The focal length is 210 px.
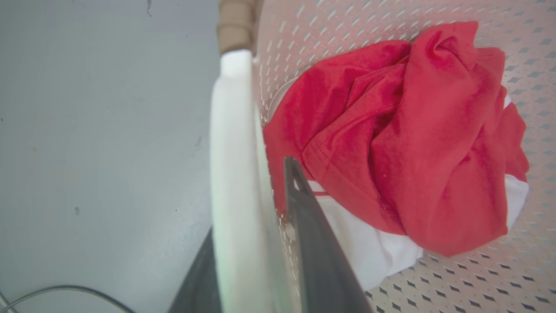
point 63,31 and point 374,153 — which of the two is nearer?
point 374,153

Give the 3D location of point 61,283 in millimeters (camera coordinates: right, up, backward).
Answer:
(-408, -254, -372)

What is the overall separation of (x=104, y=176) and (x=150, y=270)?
19.9 centimetres

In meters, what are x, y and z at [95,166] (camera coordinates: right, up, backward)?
(-0.350, -0.033, -0.399)

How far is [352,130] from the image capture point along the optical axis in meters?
0.170

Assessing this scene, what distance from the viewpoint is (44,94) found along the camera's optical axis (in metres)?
0.409

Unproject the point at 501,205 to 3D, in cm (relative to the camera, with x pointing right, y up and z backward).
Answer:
(18.2, -4.6, -16.4)

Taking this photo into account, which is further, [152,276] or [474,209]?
[152,276]

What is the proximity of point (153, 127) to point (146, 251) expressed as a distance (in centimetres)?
23.8

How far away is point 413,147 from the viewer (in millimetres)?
147

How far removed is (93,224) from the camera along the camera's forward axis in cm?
38.9

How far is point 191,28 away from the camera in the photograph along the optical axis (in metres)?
0.441

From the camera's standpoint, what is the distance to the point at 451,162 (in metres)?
0.151

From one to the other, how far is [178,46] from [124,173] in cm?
27.7

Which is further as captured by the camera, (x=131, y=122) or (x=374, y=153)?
(x=131, y=122)

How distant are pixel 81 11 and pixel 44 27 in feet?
0.279

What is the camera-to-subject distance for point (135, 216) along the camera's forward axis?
397mm

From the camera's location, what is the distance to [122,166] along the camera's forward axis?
1.320ft

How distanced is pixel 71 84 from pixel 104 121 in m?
0.110

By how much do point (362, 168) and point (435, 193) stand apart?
5.2 centimetres

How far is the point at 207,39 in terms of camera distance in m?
0.444
